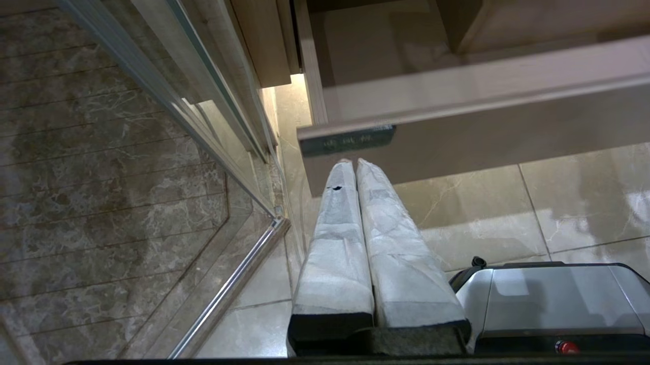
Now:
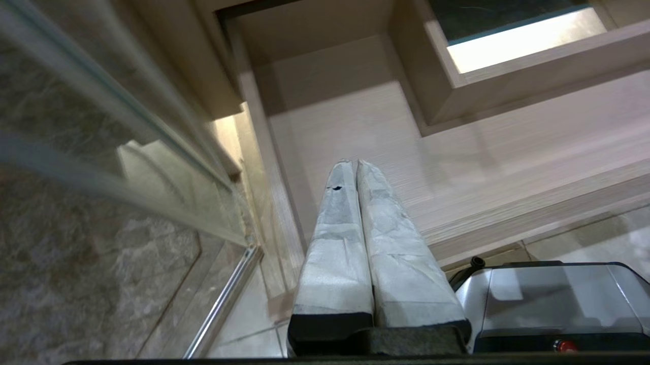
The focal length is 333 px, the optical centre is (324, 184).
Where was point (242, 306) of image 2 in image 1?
[262, 275]
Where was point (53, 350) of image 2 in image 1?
[81, 290]
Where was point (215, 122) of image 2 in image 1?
[263, 91]
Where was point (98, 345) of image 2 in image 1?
[122, 292]
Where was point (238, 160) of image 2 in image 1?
[276, 134]
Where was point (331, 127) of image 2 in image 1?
[376, 107]
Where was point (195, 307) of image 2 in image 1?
[218, 269]
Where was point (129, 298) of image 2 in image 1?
[156, 251]
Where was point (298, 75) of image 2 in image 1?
[349, 54]
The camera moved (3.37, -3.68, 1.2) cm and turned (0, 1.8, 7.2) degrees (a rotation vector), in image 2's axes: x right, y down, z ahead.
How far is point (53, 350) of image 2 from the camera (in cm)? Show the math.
Same point in image 1: (81, 290)
Lens distortion: small
Without the rotation = (81, 290) rotated by (0, -1.8, -7.2) degrees = (80, 323)
Disparity in x = 80 − 53 = 27 px
Pixels from centre = 80 − 324 = -244 px
Depth = (focal length × move right − pixels from centre × move ahead) / disparity = (333 × 3.37 − (-244) × 1.2) / 27 = (1122.21 − (-292.8)) / 27 = 1415.01 / 27 = 52.4 cm
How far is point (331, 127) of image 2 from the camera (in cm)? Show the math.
Same point in image 1: (376, 107)
Lens distortion: small
Without the rotation = (376, 107) rotated by (0, -1.8, -7.2) degrees = (355, 102)
Disparity in y = 102 − 127 = -25 px
Pixels from centre = 102 − 184 = -82 px
Depth = (focal length × move down − pixels from centre × move ahead) / disparity = (333 × (-3.68) − (-82) × 1.2) / (-25) = (-1225.44 − (-98.4)) / (-25) = -1127.04 / (-25) = 45.1 cm
